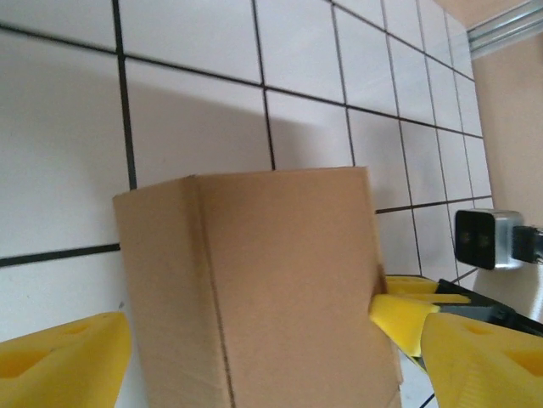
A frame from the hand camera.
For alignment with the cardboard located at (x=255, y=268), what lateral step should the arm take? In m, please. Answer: left by 0.007m
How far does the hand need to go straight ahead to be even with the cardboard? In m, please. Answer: 0.037m
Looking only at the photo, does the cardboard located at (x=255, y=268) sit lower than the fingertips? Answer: no
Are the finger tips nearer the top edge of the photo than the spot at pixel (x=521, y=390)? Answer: yes
